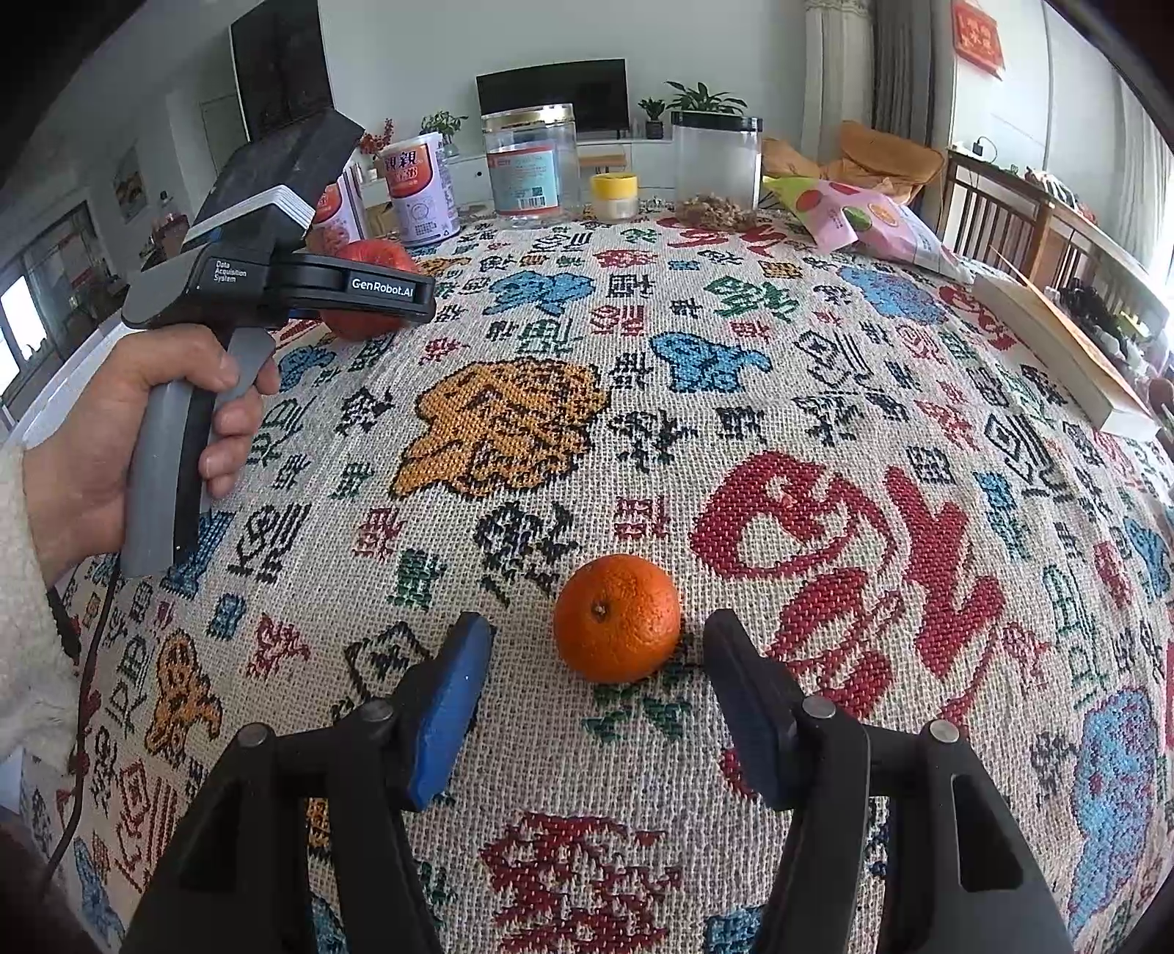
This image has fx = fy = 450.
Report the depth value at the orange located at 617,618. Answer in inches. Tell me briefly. Seen from the camera, the orange located at 617,618 lies at a depth of 4 in.
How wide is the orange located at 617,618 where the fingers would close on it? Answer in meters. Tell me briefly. Measured across, the orange located at 617,618 comes to 0.03 m.
